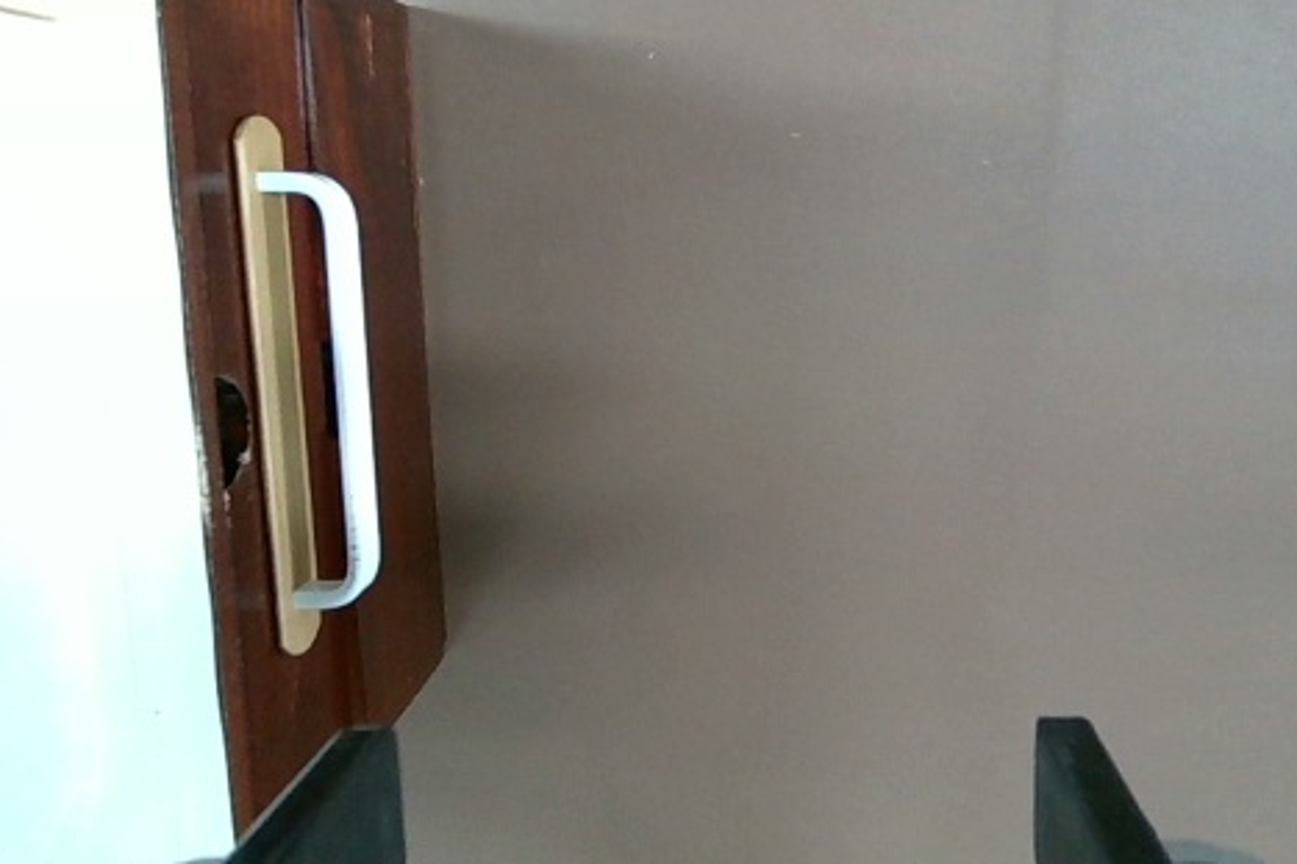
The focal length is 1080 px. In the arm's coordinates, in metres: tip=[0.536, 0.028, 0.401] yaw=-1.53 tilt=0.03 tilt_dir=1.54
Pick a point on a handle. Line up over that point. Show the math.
Handle: at (348, 390)
Where the gripper would land: (788, 318)
Offset right in the picture ~ -0.168 m
Offset up in the picture ~ -0.007 m
Picture right, in the arm's axes = (cos(yaw), sin(yaw)) = (cos(-1.53), sin(-1.53)) = (0.041, -0.999)
Picture up, in the arm's axes = (-sin(yaw), cos(yaw)) = (0.999, 0.041)
Move = offset right * picture right + offset up * picture up = -0.168 * (0.041, -0.999) + (-0.007) * (0.999, 0.041) = (-0.014, 0.168) m
Target = tip + move = (0.536, 0.028) + (-0.014, 0.168) = (0.522, 0.196) m
Distance to move = sqrt((-0.014)**2 + 0.168**2) = 0.169 m
Lined up already (within 0.02 m)? 0.169 >= 0.02, so no
